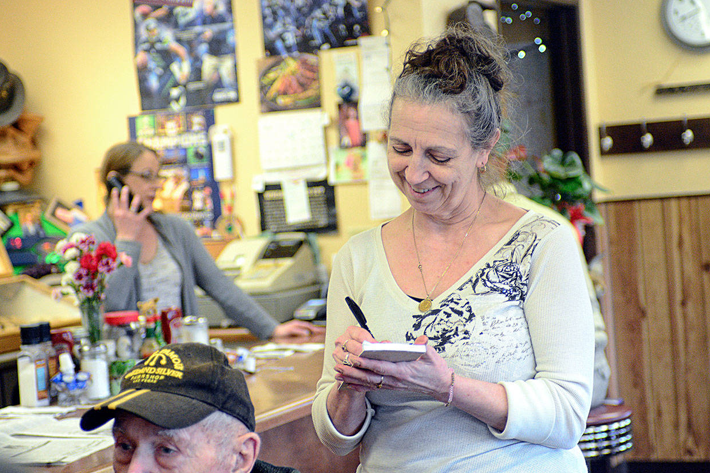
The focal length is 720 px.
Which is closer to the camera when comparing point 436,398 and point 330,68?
point 436,398

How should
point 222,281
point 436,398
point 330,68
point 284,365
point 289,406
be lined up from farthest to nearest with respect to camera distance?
point 330,68
point 222,281
point 284,365
point 289,406
point 436,398

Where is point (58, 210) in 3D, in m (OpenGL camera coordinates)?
(-1.93, 0.17, -4.69)

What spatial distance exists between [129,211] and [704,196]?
117 inches

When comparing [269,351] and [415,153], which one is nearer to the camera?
[415,153]

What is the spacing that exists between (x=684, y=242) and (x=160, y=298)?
277 centimetres

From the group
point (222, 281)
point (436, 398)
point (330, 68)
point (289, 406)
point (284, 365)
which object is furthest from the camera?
point (330, 68)

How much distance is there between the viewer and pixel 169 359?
45.0 inches

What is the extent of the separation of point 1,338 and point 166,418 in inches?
88.9

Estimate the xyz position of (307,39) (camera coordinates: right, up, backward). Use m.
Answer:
(-0.26, 1.08, -3.94)

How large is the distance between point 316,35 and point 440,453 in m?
3.00

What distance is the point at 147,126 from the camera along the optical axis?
4531 millimetres

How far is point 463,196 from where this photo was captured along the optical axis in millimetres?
1493

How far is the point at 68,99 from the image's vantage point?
480cm

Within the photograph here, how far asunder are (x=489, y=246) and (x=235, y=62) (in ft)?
10.1

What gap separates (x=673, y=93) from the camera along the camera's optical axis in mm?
4083

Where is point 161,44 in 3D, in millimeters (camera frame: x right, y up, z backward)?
(-1186, 1179, -4423)

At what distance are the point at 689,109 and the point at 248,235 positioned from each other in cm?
263

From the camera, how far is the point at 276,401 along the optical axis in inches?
78.4

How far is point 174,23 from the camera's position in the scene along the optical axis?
4.36 m

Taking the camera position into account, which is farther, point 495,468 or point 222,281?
point 222,281

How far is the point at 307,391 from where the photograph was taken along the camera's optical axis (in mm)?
2100

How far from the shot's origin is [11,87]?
4.52 m
